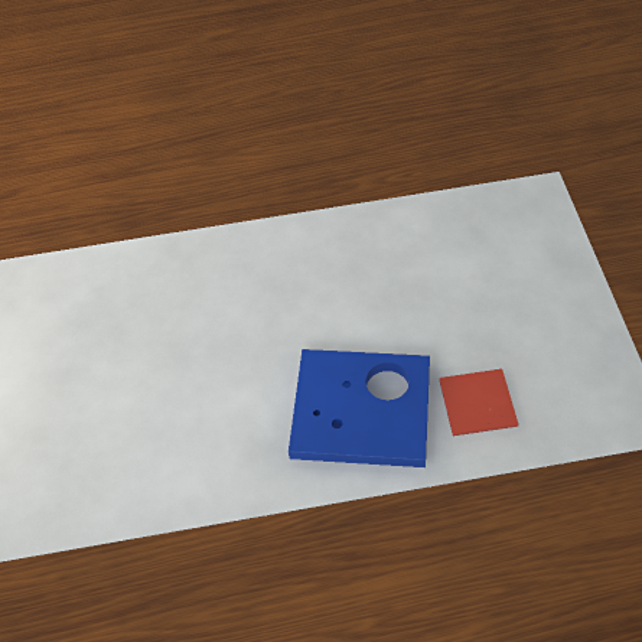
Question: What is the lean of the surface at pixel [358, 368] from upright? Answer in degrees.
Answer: 89

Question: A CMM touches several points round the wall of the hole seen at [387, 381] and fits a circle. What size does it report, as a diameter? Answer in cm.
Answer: 3.2

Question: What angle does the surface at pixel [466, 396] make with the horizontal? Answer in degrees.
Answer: 0

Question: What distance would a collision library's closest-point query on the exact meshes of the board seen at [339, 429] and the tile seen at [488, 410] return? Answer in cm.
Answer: 0.8

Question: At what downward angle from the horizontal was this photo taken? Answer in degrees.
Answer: 55

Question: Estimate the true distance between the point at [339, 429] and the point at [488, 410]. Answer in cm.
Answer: 10.8

